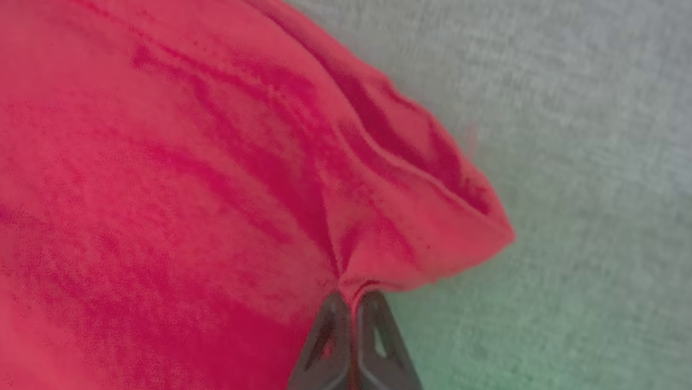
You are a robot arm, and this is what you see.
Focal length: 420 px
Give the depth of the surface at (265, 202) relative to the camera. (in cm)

10cm

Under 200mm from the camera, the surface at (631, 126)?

Yep

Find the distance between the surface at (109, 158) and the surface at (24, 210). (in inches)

1in

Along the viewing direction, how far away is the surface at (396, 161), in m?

0.10m

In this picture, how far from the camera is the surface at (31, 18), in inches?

4in

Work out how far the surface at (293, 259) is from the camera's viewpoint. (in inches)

4in

